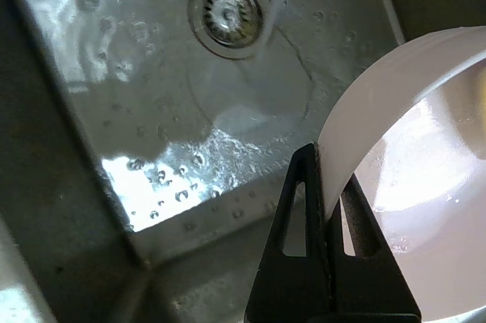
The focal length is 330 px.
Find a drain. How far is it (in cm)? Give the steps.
Location: (229, 6)
Edges: (190, 21), (262, 21)
Span in pixels = 262 - 190 = 72 px
Physical span ≈ 10.0 cm
Distance from the camera = focal length × physical span / span in pixels = 330 × 10.0 / 72 = 45.8 cm
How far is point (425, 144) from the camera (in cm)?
17.2
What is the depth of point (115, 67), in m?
0.42
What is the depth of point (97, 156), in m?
0.42
